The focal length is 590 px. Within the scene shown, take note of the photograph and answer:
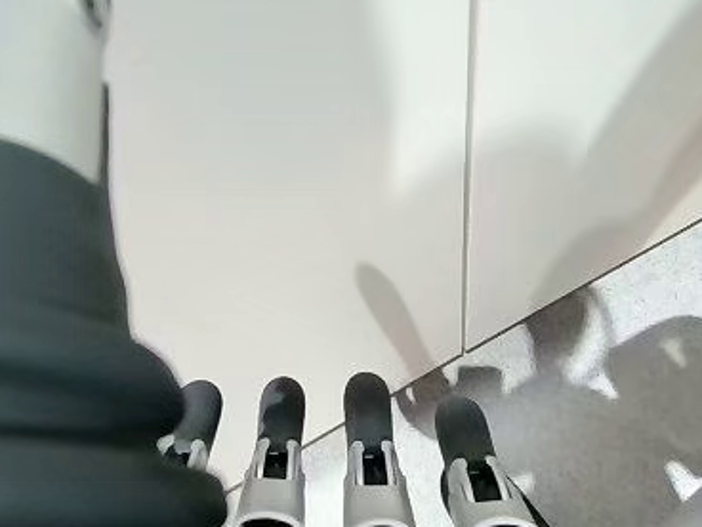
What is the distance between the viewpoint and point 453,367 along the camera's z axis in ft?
1.789

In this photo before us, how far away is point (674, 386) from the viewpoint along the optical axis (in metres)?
0.524

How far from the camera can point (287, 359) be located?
1.163ft

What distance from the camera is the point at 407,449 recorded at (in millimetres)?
525

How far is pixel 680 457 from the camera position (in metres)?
0.500

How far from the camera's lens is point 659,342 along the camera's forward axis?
541 millimetres

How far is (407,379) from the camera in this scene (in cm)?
49.4

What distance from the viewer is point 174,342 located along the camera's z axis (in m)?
0.277
